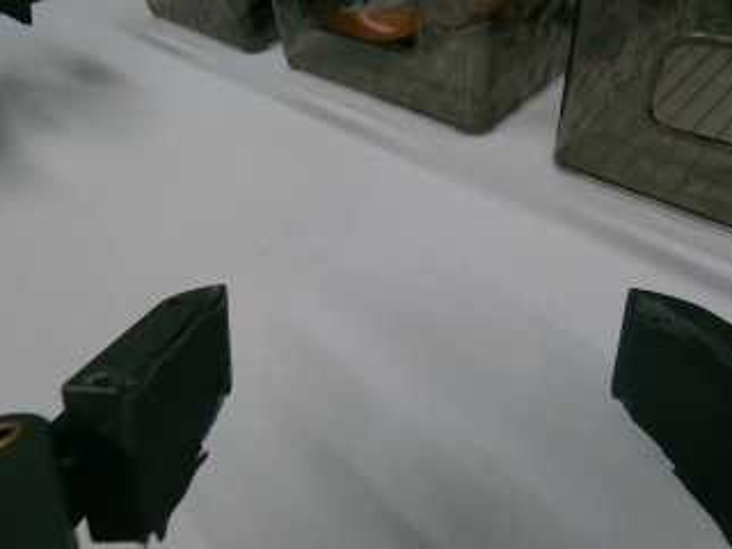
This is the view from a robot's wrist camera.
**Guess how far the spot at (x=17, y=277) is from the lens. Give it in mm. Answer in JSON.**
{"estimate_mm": 208}

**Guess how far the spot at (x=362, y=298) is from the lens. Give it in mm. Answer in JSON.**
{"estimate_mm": 175}

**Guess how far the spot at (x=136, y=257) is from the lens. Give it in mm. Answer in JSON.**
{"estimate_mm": 206}

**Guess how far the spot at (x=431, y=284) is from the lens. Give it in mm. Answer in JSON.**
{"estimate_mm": 175}

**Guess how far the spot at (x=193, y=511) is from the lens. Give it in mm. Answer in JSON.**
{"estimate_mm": 133}

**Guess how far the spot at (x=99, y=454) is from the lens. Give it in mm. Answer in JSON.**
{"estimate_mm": 62}

